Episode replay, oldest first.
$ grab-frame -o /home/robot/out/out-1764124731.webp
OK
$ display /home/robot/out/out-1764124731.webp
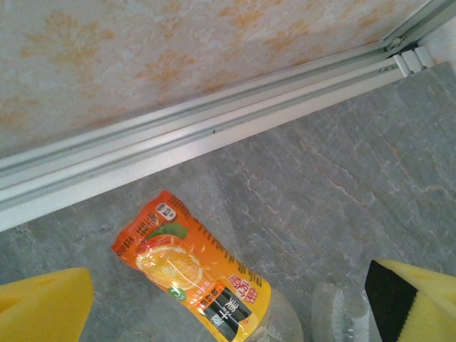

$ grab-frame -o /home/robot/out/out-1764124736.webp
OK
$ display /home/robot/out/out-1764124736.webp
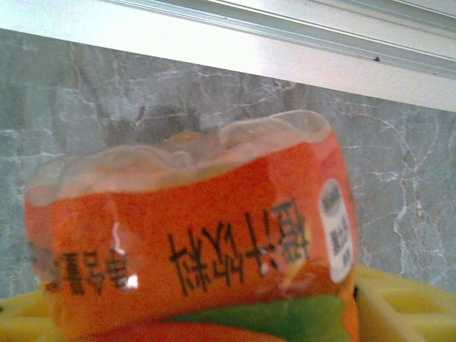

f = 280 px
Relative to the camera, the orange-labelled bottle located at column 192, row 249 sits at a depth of 5.5 cm.
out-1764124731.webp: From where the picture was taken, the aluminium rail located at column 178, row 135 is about 30.3 cm away.
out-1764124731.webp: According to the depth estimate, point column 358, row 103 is 35.6 cm from the camera.
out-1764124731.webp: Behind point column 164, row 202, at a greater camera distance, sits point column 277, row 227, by 8.0 cm.
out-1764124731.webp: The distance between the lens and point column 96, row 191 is 25.9 cm.
